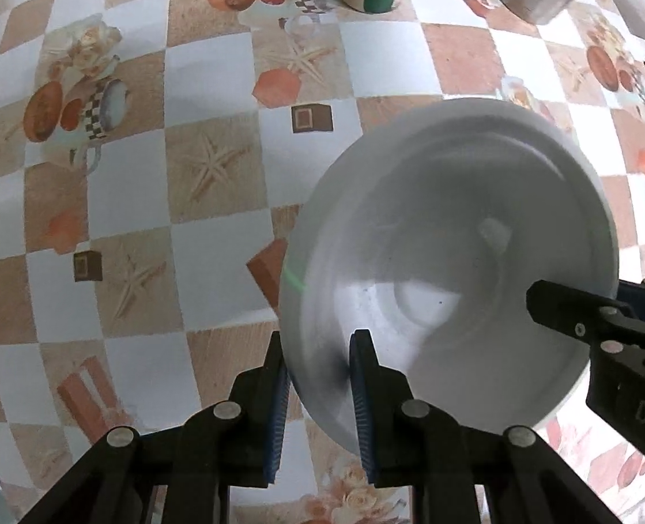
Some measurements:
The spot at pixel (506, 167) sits 12 centimetres from the camera.
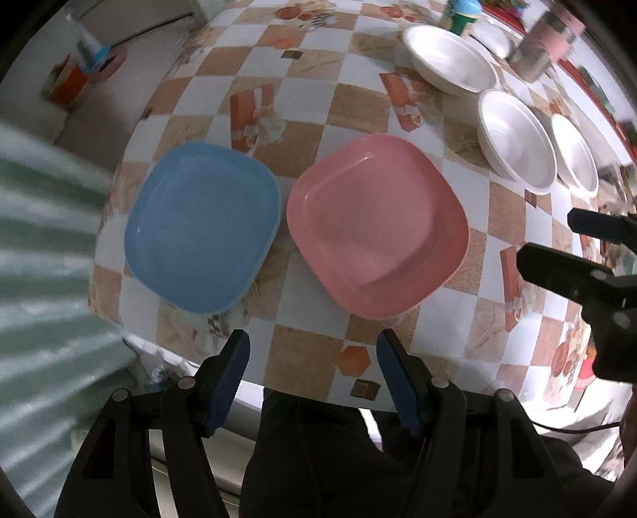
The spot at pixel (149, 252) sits 19 centimetres from the camera.
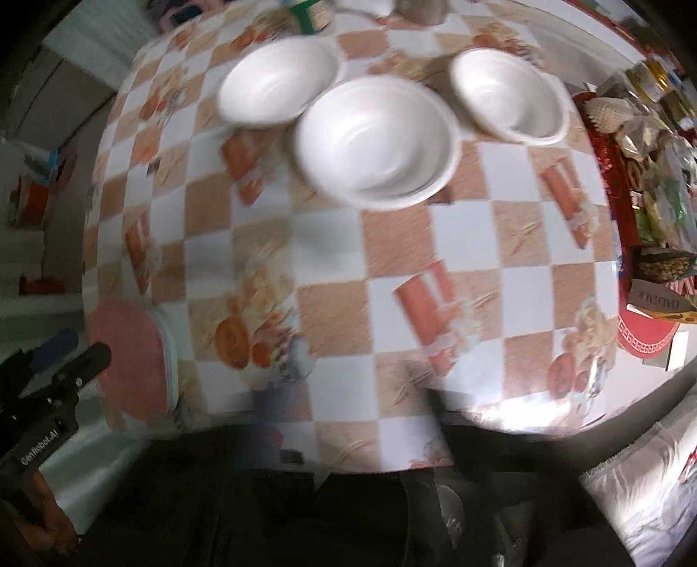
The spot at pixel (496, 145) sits 21 centimetres from the camera.
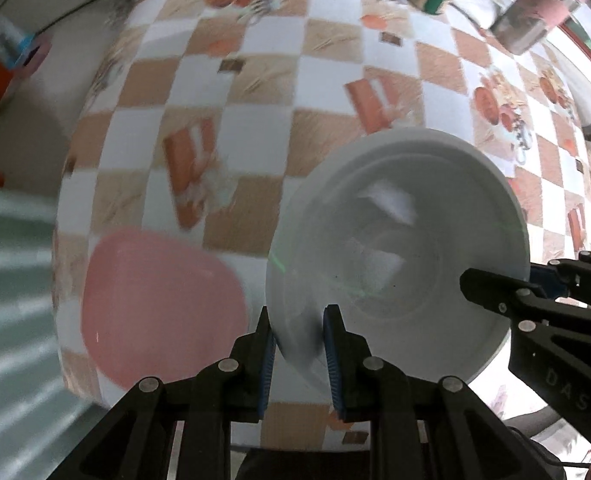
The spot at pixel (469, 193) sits 12 centimetres from the camera.
